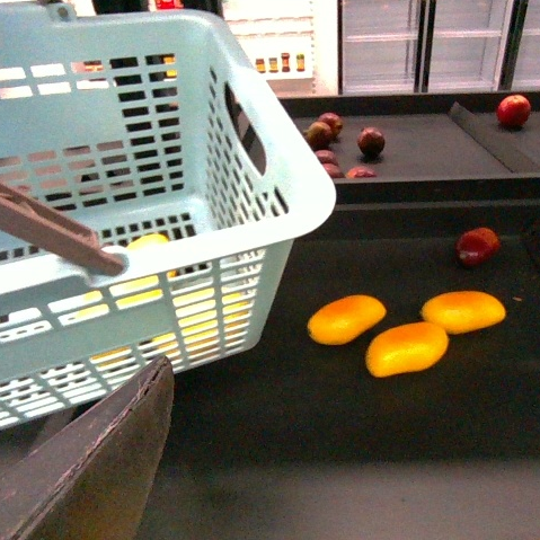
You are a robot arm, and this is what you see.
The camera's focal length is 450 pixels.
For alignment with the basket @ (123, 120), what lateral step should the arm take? 19.1 centimeters left
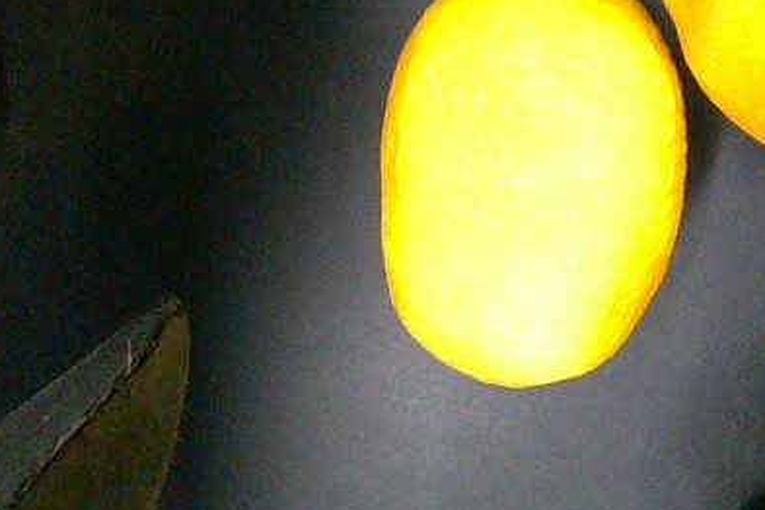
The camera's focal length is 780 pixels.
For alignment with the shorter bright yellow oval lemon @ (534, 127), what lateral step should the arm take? 0.6 centimeters right
